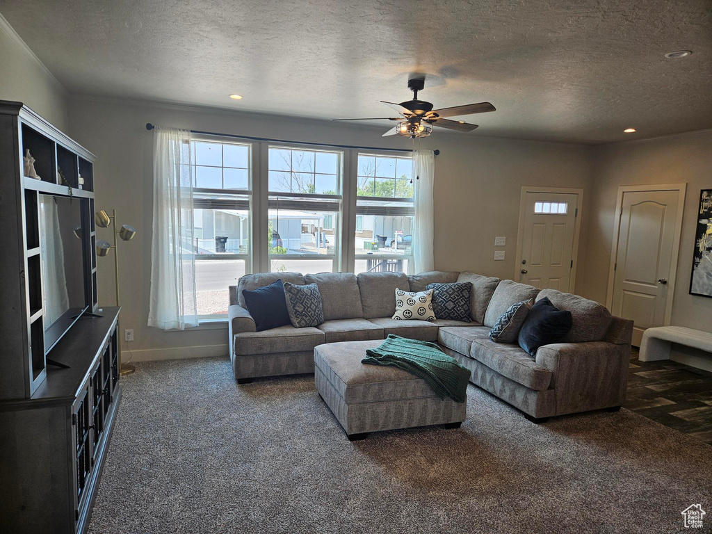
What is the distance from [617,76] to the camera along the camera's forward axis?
3113 mm

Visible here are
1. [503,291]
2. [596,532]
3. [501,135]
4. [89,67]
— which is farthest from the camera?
[501,135]

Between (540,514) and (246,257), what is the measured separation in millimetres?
3683

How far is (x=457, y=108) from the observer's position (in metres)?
3.06

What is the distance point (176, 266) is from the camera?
4.43 meters

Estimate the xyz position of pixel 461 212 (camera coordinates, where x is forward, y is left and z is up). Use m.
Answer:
(5.66, -1.34, 0.70)

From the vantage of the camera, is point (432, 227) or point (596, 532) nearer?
point (596, 532)

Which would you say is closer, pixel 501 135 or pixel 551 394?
pixel 551 394

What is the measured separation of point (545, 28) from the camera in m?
2.38

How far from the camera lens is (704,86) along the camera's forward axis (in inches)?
129

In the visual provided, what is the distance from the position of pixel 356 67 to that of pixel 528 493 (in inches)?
115

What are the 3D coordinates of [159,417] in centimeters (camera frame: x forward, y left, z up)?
(331, 146, -112)

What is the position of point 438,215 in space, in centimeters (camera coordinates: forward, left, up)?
(555, -103, 65)

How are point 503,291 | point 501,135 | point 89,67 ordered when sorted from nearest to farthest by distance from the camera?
point 89,67
point 503,291
point 501,135

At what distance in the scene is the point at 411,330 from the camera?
4.54 m

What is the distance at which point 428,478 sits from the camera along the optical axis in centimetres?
264

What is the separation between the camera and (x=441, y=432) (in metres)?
3.23

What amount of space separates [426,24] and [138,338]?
13.1 ft

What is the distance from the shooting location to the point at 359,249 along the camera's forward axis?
5402 mm

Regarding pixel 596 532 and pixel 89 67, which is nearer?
pixel 596 532

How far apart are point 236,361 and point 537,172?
4538 mm

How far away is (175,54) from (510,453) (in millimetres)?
3452

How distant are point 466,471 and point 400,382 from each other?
2.24ft
